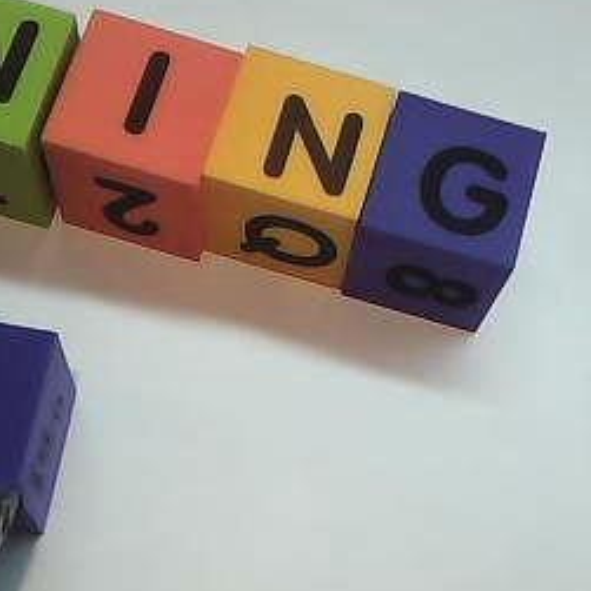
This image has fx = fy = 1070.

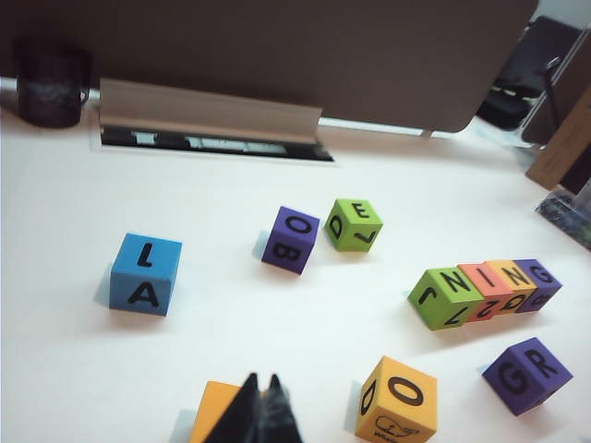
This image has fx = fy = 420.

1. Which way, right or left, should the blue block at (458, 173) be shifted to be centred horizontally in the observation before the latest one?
Left
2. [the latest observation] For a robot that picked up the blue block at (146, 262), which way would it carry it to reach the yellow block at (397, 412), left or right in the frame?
Right
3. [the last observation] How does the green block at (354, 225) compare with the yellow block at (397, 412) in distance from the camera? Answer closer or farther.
Farther
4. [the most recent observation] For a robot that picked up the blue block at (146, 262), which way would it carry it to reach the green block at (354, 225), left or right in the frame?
Right
